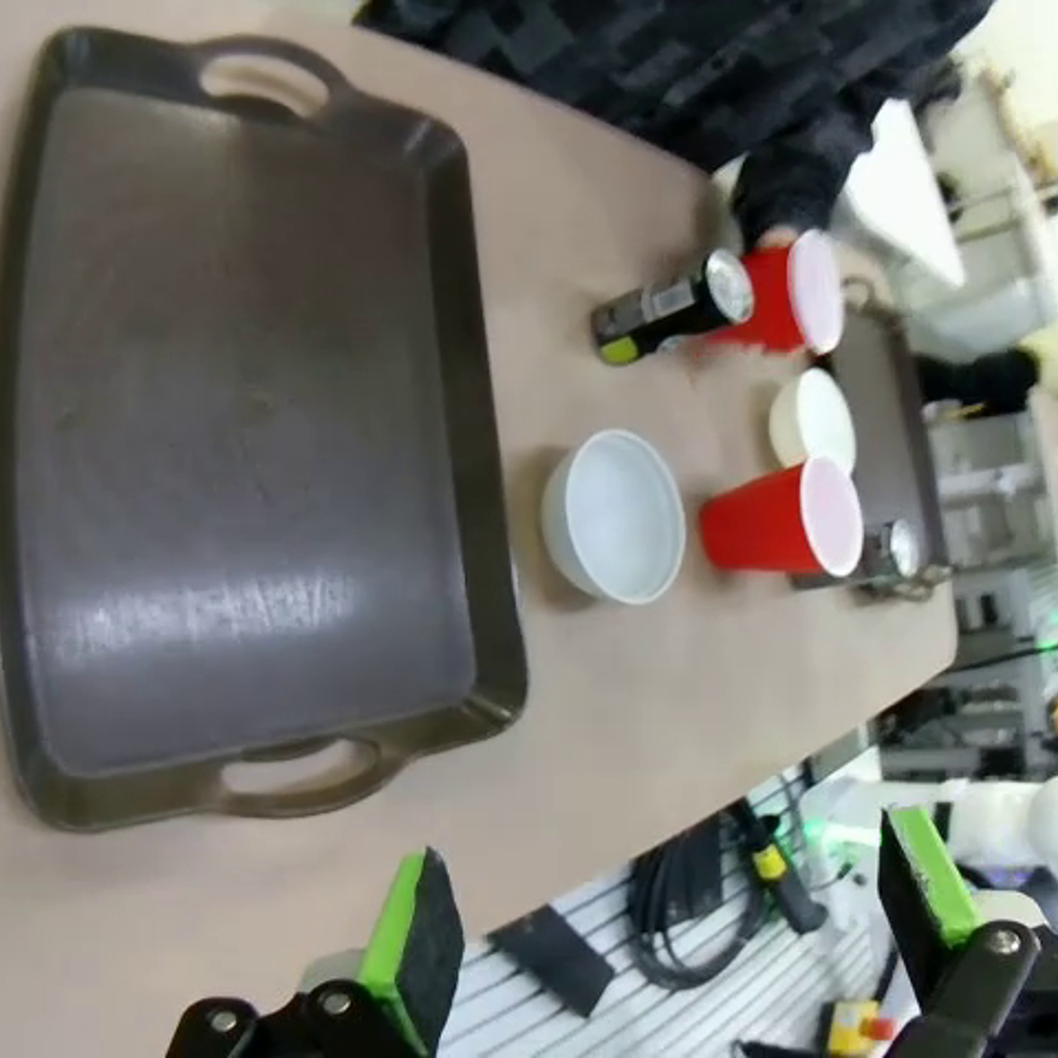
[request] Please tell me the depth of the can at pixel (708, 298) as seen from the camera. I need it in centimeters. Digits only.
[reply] 55.3
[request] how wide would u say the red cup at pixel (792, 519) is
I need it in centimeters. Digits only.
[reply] 8.0
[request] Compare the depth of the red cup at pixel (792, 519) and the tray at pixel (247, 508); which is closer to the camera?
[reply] tray
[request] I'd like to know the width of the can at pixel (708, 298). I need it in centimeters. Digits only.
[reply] 4.5
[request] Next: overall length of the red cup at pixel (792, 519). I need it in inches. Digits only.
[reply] 5.5
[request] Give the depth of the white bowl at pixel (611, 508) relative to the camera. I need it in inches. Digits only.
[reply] 22.7
